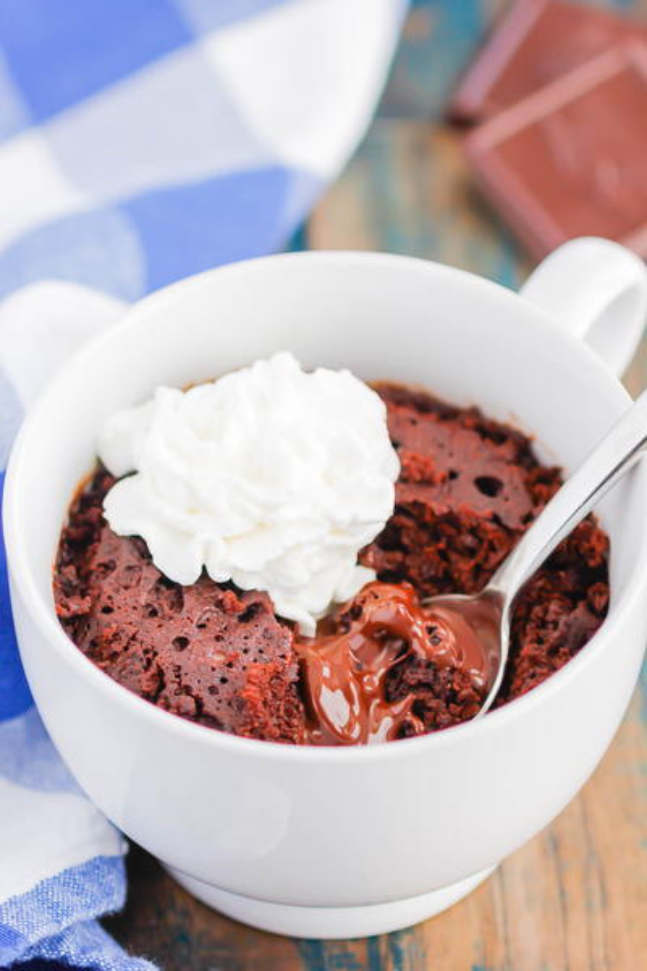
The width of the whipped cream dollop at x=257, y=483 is 4.8 cm.
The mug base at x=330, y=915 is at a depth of 34.6 cm.
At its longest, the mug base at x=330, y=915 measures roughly 4.9 cm.
